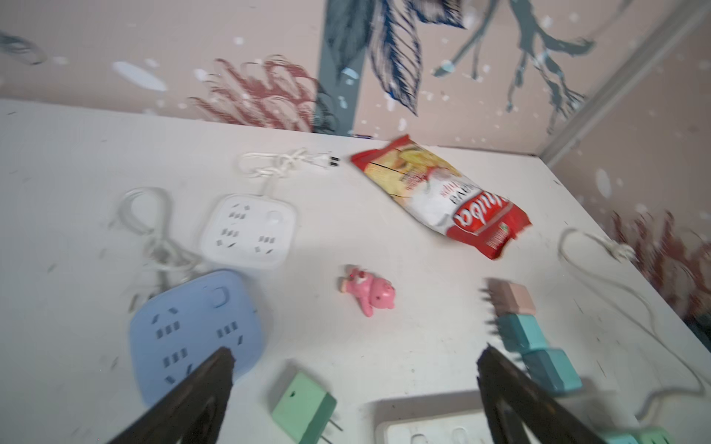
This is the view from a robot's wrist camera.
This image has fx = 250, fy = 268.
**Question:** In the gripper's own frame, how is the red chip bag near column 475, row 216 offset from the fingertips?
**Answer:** Right: 19.0 cm; down: 8.4 cm; forward: 27.8 cm.

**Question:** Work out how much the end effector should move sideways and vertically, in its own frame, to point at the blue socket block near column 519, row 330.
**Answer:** Right: 21.2 cm; down: 17.4 cm.

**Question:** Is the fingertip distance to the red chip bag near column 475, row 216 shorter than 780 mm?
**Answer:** Yes.

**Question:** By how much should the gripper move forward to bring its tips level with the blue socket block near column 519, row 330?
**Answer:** 15.7 cm.

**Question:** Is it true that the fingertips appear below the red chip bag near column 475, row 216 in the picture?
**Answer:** Yes.

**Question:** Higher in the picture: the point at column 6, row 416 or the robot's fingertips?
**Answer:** The robot's fingertips.

